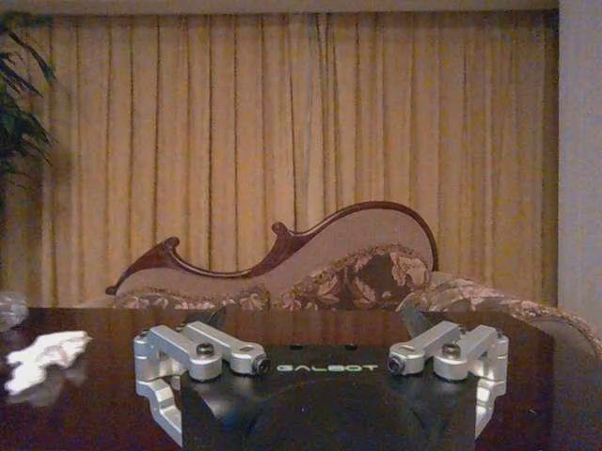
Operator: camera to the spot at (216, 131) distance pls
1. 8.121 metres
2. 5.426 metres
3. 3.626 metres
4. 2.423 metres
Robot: 4.
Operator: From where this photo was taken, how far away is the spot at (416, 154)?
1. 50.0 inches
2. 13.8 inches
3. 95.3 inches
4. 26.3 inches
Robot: 3.
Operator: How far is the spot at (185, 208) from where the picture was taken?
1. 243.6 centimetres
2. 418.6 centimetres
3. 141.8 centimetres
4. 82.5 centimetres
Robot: 1.
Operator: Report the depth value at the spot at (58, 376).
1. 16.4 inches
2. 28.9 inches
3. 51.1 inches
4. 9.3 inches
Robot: 1.
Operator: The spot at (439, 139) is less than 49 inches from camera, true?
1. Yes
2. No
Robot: 2.
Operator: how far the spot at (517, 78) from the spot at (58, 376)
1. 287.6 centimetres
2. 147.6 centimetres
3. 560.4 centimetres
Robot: 1.
